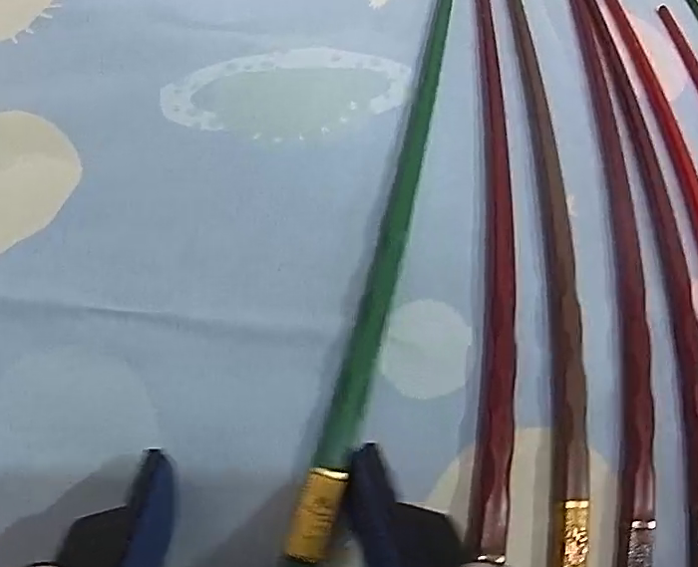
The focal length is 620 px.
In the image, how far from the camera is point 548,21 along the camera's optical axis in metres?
0.20

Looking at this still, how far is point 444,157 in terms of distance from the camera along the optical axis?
0.17 m

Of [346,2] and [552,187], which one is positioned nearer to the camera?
[552,187]

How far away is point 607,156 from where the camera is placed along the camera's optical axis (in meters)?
0.17

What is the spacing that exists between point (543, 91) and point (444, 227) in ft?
0.21

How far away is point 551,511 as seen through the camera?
0.420ft

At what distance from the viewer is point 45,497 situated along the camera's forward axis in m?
0.11

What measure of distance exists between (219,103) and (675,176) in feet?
0.47

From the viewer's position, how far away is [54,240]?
14.0 centimetres

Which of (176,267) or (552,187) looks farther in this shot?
(552,187)

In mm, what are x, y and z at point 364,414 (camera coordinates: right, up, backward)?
(4, -28, -132)

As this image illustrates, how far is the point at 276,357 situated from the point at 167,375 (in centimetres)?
2.5

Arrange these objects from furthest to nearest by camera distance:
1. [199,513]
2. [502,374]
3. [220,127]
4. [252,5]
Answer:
[252,5] → [220,127] → [502,374] → [199,513]

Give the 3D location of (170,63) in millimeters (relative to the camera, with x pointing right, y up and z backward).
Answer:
(-52, 66, -169)

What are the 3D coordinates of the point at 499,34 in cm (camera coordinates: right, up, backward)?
(5.3, 8.4, -19.4)

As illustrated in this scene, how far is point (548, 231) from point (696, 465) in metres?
0.07

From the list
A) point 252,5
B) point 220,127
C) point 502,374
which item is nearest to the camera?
point 502,374

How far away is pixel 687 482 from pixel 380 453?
0.278 ft

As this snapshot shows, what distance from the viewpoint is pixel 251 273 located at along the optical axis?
143 mm

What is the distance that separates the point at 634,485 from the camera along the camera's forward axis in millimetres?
131

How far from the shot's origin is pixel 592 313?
15.1 cm

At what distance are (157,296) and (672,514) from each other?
0.14 metres

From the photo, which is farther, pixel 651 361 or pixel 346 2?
pixel 346 2
